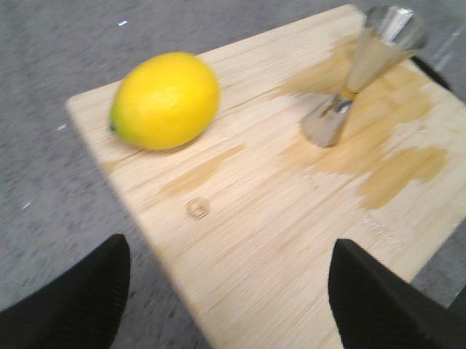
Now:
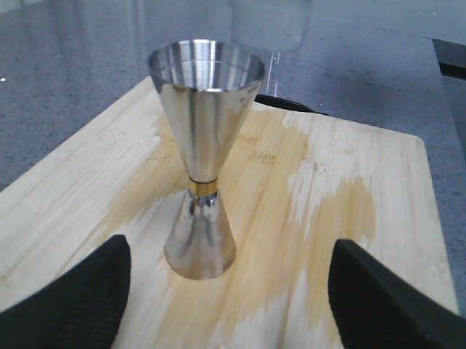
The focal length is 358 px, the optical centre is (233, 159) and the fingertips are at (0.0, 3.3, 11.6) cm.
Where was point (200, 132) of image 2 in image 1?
[368, 64]
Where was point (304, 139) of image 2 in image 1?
[429, 106]
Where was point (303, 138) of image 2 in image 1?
[428, 105]
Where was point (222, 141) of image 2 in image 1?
[373, 75]
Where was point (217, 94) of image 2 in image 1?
[388, 47]
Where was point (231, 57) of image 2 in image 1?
[411, 28]
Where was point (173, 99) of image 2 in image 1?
[367, 38]
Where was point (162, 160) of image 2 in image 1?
[324, 70]
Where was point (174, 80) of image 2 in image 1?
[375, 27]
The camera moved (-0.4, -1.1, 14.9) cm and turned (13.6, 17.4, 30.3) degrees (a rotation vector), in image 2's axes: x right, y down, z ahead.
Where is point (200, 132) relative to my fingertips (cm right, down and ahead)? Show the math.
Match in image 1: (368, 64)
Lens distortion: small, but the parallax is too slight for a reliable depth
Depth ≈ 13.8 cm
Right of the camera = (x - centre x) × depth / focal length = (200 - 233) × 13.8 / 358 = -1.3 cm
Down from the camera = (y - centre y) × depth / focal length = (132 - 159) × 13.8 / 358 = -1.0 cm
From the fingertips = (right, down, depth) - fingertips = (-1.3, -1.0, 13.8) - (0.0, 3.3, 11.6) = (-1.3, -4.3, 2.2) cm
Between the fingers? no
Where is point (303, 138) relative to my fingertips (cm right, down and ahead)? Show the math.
Match in image 1: (428, 105)
Lens distortion: small, but the parallax is too slight for a reliable depth
Depth ≈ 31.6 cm
Right of the camera = (x - centre x) × depth / focal length = (303 - 233) × 31.6 / 358 = 6.2 cm
Down from the camera = (y - centre y) × depth / focal length = (138 - 159) × 31.6 / 358 = -1.9 cm
From the fingertips = (right, down, depth) - fingertips = (6.2, -1.9, 31.6) - (0.0, 3.3, 11.6) = (6.2, -5.2, 20.0) cm
Between the fingers? no
